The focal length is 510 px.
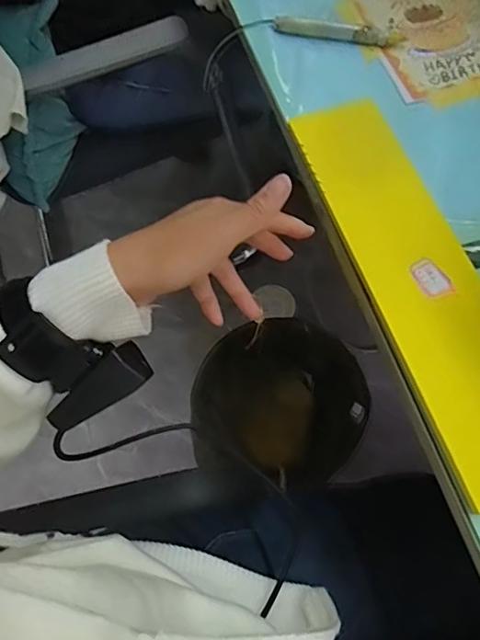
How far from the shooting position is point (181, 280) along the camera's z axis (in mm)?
309

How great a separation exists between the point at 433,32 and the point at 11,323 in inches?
19.16

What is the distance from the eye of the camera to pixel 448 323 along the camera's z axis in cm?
36.9

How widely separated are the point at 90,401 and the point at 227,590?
0.657 feet

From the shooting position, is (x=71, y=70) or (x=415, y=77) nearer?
(x=415, y=77)

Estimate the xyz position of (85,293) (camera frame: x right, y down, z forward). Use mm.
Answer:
(-90, -15, 297)

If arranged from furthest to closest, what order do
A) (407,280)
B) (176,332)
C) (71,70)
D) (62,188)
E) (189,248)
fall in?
(176,332), (62,188), (71,70), (407,280), (189,248)

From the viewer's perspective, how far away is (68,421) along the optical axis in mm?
343

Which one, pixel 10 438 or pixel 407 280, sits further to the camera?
pixel 407 280

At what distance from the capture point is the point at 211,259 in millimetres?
313

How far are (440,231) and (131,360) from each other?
0.259m

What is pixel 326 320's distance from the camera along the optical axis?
1.146 m

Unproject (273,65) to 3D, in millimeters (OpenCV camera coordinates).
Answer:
(34, -255, 515)

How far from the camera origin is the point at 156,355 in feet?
4.029

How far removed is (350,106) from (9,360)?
14.14 inches

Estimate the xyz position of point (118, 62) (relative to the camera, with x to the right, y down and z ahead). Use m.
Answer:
(-0.162, -0.342, 0.684)

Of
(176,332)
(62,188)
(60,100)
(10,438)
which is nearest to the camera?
(10,438)

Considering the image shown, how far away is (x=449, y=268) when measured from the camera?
38.8cm

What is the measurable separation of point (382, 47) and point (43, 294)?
0.413m

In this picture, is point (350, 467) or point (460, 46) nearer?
point (460, 46)

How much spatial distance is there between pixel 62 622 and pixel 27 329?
158mm

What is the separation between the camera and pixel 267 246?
0.404 metres

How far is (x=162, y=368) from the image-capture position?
1215mm
